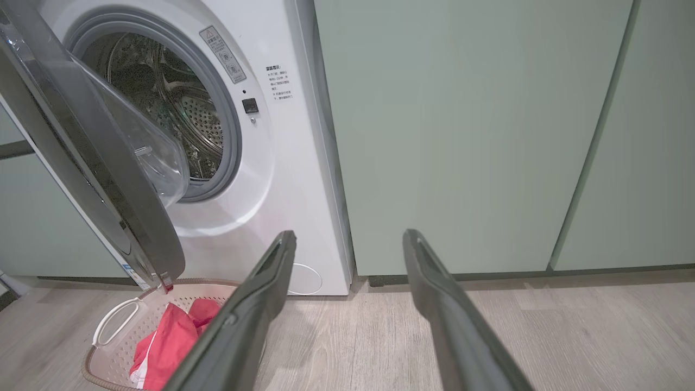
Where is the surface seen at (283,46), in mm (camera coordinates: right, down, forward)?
(-94, -247, 377)

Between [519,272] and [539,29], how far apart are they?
0.477 meters

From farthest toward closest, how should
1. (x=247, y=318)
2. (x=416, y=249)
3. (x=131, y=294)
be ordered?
(x=131, y=294)
(x=416, y=249)
(x=247, y=318)

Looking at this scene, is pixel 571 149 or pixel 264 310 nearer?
pixel 264 310

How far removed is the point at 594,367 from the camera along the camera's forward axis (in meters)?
0.485

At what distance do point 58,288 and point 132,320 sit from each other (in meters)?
0.689

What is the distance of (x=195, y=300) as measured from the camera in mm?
604

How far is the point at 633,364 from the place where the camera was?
18.68 inches

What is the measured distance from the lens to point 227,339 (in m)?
0.063

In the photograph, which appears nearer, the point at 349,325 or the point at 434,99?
the point at 434,99

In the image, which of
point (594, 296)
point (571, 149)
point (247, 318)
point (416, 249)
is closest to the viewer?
point (247, 318)

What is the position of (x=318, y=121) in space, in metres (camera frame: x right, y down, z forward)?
(-0.050, -0.162, 0.448)

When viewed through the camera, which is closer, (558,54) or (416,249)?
(416,249)

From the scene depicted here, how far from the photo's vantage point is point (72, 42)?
41.4 centimetres

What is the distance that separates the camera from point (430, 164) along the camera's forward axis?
1.553 ft

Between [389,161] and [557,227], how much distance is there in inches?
14.50

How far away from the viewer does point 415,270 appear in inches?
3.54

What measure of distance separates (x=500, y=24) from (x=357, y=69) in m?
0.202

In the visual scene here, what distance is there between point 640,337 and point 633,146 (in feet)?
1.304

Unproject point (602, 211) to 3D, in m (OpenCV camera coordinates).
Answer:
(0.483, -0.013, 0.491)

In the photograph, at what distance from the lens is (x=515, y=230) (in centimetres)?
53.6

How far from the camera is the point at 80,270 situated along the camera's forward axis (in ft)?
2.551

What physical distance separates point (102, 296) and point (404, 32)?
45.39 inches
